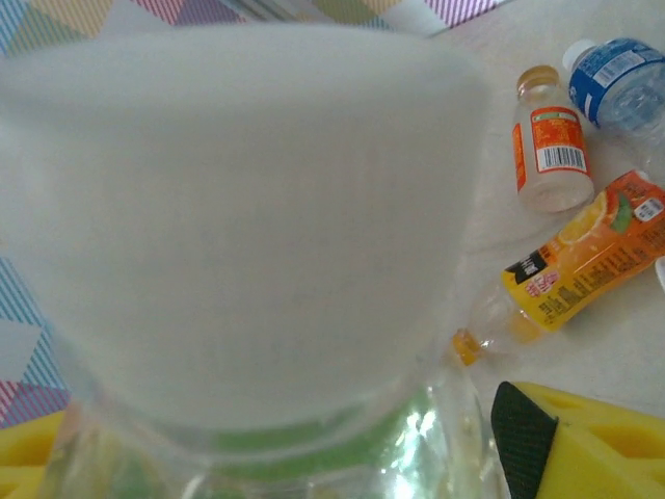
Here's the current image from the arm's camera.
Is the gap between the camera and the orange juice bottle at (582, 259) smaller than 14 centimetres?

no

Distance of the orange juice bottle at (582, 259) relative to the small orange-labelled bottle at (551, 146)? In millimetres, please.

Straight line: 107 millimetres.

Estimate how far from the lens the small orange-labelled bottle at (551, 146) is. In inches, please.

Approximately 13.5 inches.

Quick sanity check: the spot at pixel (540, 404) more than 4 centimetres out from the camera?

yes

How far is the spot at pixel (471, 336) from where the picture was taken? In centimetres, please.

It's roughly 37.1 centimetres from the lens.

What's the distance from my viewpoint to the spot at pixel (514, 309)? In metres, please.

Roughly 0.332 metres.

